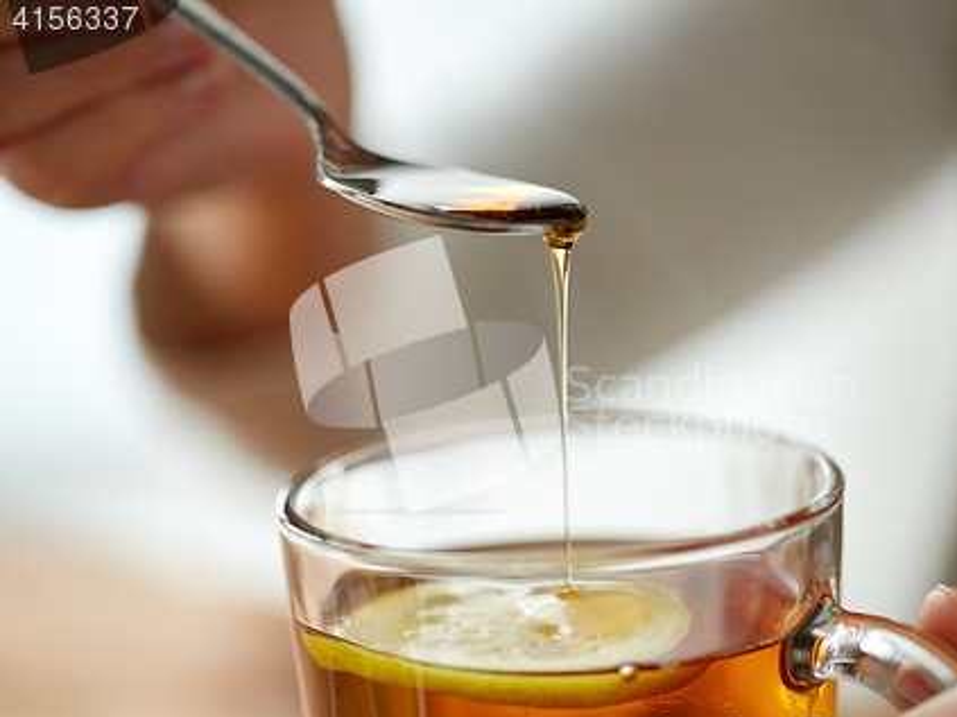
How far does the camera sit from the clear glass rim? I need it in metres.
About 0.233 m.

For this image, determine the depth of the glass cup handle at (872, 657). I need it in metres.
About 0.256 m.

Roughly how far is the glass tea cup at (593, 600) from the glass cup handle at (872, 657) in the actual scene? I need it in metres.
About 0.045 m.

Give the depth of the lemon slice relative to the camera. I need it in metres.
About 0.257 m.

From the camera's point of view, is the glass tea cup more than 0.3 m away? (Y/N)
N.

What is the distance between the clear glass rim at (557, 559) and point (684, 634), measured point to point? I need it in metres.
About 0.032 m.

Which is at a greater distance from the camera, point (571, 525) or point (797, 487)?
Point (571, 525).

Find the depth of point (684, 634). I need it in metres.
About 0.254 m.

